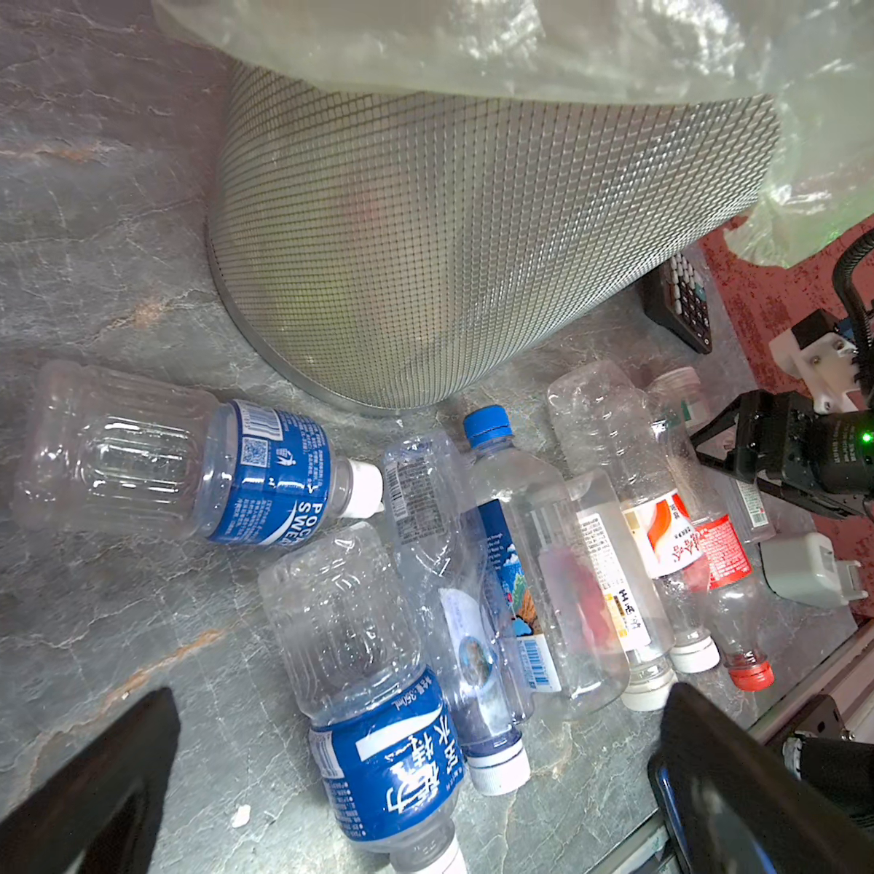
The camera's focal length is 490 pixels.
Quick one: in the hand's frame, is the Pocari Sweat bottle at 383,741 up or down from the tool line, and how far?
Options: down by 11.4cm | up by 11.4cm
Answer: down by 11.4cm
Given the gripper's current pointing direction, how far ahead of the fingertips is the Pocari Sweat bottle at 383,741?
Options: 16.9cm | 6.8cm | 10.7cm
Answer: 6.8cm
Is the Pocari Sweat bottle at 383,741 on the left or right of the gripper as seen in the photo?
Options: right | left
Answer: left
